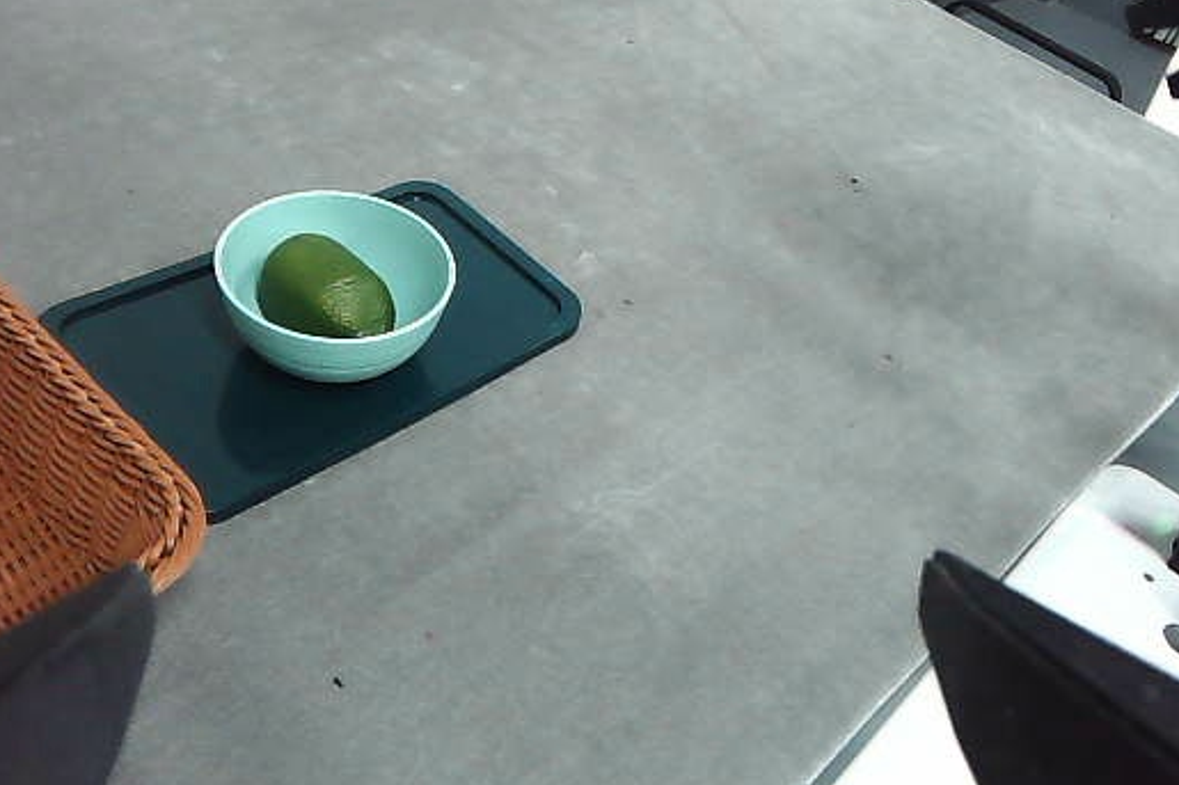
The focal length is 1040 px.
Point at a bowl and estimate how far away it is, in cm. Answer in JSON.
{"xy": [394, 243], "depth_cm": 58.2}
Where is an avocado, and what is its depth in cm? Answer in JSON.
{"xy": [319, 289], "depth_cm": 53.2}
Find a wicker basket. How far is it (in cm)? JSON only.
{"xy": [37, 486], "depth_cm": 45.7}
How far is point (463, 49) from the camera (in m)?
0.848
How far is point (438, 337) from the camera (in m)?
0.592
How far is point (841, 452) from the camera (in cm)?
58.2
